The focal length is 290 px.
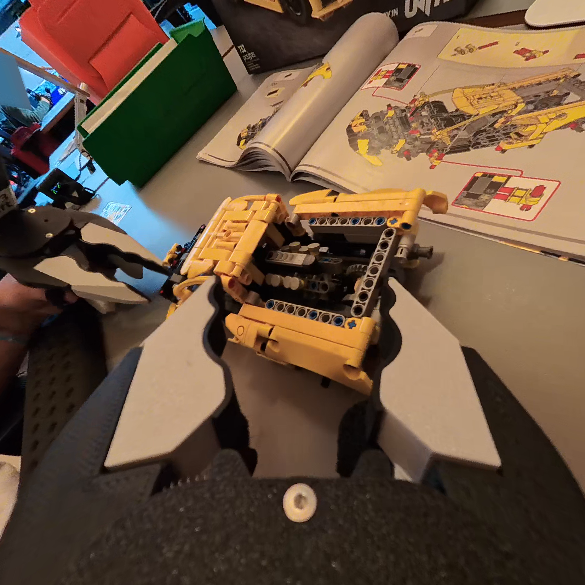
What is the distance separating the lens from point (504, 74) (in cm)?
22.6

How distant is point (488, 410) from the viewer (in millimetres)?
66

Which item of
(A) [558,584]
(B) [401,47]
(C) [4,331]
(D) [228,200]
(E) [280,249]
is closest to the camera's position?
(A) [558,584]

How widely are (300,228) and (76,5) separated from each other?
1.065 metres

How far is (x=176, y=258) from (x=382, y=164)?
0.707 feet

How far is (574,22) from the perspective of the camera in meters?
0.222

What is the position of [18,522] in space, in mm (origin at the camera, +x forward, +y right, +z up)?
(51, -48, -41)

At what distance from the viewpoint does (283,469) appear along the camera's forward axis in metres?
0.163

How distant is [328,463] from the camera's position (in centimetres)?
15.2

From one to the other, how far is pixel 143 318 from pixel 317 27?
1.452 feet

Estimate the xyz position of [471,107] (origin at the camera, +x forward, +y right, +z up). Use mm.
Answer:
(226, 142, 145)

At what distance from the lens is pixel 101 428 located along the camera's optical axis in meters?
0.067

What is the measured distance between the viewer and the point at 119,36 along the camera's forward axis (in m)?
0.866

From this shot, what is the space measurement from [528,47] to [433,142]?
108mm

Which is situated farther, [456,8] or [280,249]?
[456,8]

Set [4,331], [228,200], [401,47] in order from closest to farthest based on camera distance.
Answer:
[228,200] → [401,47] → [4,331]

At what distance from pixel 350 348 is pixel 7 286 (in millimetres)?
384

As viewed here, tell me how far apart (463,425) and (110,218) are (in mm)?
644

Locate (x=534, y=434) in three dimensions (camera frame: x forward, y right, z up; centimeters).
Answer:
(6.0, 5.5, -3.2)

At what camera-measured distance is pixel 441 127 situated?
9.08 inches

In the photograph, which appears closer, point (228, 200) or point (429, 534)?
point (429, 534)

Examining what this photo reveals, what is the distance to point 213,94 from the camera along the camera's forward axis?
0.542 metres

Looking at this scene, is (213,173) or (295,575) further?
(213,173)
